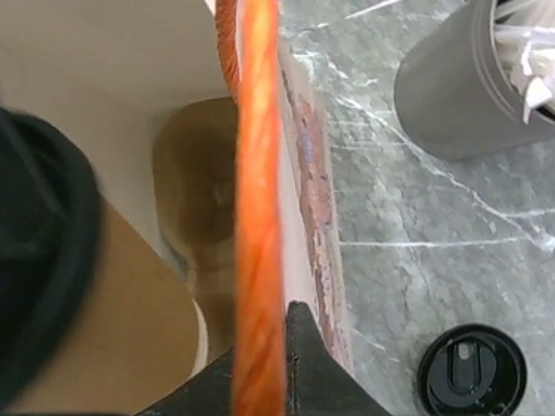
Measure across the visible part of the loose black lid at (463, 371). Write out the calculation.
Real size ~ 8.8 cm
Endpoints: (418, 371), (526, 371)
Size in the image = 526 - 418 = 108 px
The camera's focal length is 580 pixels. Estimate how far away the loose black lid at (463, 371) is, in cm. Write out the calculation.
Depth = focal length * real size / size in the image = 580 * 8.8 / 108 = 47.3 cm
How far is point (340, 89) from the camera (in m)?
0.455
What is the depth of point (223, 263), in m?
0.399
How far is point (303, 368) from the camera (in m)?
0.097
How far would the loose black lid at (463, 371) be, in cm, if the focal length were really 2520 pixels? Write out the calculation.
Depth = focal length * real size / size in the image = 2520 * 8.8 / 108 = 205.3 cm
